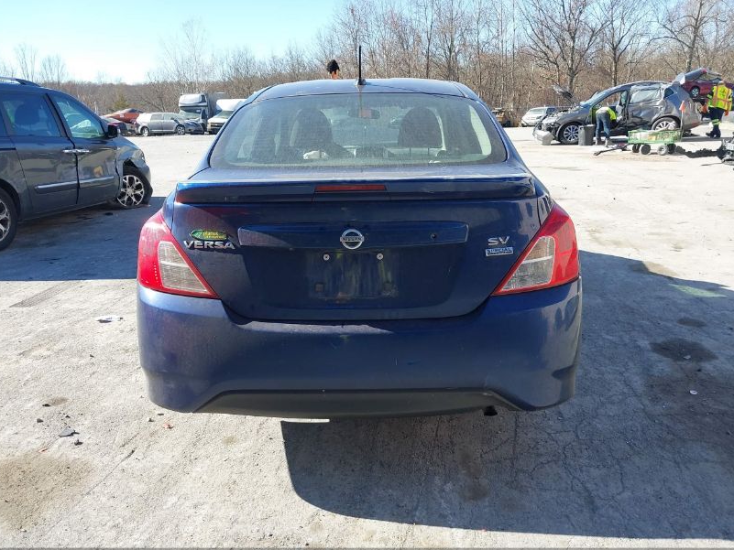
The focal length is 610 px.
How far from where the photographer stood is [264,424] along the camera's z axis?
3.20m

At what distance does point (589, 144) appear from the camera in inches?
843

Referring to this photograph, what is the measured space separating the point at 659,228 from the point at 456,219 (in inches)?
253

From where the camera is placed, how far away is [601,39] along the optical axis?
4745 centimetres

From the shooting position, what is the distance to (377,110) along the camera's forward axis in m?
3.28

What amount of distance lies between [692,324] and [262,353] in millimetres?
3488

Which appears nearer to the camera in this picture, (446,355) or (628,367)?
(446,355)

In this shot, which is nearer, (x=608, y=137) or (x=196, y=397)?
(x=196, y=397)

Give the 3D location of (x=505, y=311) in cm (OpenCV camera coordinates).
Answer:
(53, 14, 231)

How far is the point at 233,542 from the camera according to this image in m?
2.32

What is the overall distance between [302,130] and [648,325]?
294cm

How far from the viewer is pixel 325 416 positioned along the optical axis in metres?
2.40

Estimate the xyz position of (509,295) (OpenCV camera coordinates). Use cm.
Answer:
(55, 8, 234)

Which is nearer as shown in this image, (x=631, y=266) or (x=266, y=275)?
(x=266, y=275)

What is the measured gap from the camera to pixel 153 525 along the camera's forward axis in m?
2.42

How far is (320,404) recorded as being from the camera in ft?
7.65

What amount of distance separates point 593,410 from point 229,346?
2.03 metres

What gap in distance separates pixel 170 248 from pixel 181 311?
0.26 m

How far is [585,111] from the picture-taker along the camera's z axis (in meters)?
21.4

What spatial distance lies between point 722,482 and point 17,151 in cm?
746

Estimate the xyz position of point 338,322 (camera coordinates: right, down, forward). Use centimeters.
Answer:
(-11, 18, 231)

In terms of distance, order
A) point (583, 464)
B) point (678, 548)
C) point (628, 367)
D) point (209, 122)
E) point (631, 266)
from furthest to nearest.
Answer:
point (209, 122), point (631, 266), point (628, 367), point (583, 464), point (678, 548)

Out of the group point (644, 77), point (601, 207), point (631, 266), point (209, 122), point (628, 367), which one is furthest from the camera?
point (644, 77)
